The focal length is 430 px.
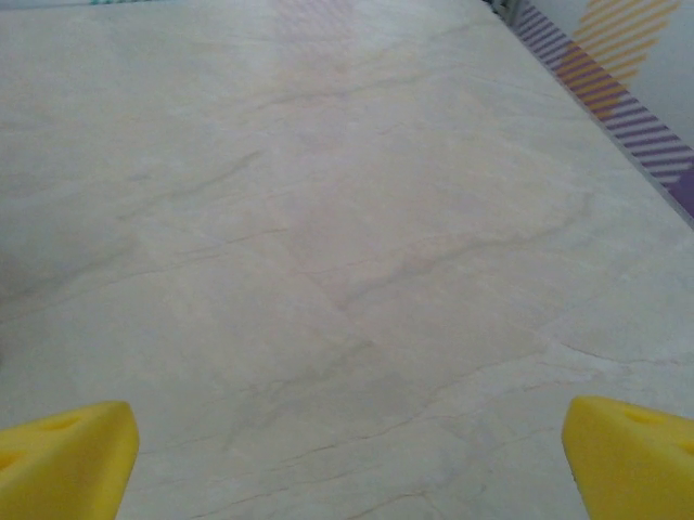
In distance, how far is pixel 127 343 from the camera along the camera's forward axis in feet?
0.640

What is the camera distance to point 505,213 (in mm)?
248

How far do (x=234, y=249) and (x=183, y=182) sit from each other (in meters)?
0.064

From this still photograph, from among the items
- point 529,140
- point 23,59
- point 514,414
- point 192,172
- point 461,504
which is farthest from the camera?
point 23,59

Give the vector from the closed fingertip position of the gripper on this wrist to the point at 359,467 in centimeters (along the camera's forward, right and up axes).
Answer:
(7.3, 0.5, -4.6)

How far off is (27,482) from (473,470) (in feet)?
0.492

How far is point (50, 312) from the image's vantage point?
0.670 feet

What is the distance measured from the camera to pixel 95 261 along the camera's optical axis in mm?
222

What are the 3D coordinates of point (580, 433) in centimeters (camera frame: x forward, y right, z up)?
(8.7, 4.9, -3.6)

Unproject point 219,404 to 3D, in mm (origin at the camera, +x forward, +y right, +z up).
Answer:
(179, -52, -61)

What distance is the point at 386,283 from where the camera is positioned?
0.218 metres

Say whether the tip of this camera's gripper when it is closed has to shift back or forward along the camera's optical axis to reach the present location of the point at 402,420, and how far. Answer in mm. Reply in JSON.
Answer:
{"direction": "forward", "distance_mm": 84}

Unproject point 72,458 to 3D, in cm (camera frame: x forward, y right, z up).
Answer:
(7.4, -4.7, -3.4)

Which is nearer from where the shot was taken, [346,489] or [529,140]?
[346,489]

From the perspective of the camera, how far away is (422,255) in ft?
0.752

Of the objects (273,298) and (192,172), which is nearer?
(273,298)

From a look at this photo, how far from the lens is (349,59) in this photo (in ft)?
1.144

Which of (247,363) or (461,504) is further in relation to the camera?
(247,363)

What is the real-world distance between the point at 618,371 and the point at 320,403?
13.5 centimetres

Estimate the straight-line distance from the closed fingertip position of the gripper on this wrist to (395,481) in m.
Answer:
0.088

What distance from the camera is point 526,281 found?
0.220m

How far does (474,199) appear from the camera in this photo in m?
0.254

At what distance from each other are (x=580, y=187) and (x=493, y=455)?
7.00 inches

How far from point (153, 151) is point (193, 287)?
0.115 m

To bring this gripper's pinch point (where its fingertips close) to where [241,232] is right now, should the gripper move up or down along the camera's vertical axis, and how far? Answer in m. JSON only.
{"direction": "up", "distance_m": 0.051}

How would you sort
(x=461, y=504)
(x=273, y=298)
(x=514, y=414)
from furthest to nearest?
(x=273, y=298) → (x=514, y=414) → (x=461, y=504)
